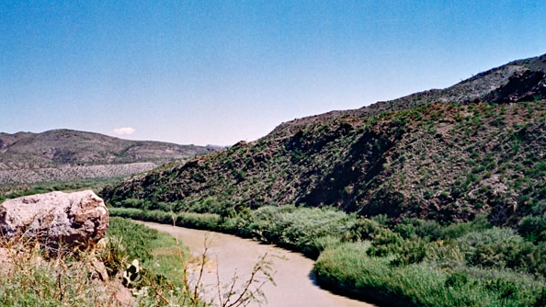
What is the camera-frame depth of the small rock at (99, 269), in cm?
754.9
